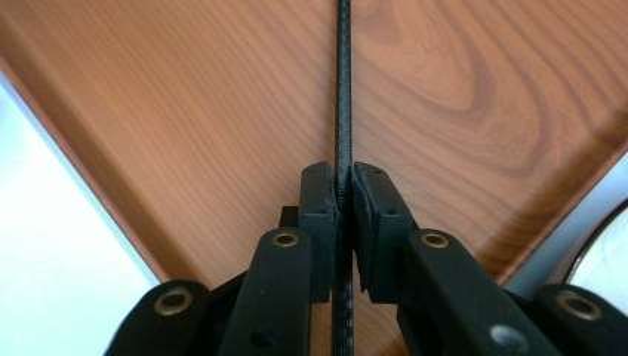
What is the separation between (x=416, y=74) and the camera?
127mm

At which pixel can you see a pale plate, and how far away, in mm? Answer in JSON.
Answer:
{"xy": [612, 252], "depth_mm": 114}

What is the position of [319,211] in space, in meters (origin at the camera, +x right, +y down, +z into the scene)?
(0.001, 0.008, 0.075)

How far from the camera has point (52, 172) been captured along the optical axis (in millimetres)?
110

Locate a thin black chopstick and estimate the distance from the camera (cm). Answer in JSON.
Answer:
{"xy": [344, 89], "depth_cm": 11.5}

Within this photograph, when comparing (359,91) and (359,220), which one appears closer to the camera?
(359,220)

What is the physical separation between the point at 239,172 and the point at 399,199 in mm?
59

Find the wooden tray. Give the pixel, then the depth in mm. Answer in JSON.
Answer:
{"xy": [185, 111], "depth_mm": 116}

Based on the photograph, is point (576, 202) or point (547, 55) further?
point (547, 55)

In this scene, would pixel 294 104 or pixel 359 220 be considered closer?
pixel 359 220

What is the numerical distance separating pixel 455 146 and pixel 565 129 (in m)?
0.048

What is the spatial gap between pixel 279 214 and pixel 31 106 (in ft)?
0.281

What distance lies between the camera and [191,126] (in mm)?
115

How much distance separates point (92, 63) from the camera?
11.6cm

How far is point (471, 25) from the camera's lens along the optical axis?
0.134 m

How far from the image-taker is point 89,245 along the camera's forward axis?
0.106 meters

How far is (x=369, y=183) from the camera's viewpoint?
0.086m

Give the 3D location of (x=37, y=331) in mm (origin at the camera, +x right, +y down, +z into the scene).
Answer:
(-86, 48, 100)

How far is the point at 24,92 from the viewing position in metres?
0.103

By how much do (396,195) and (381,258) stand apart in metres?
0.016
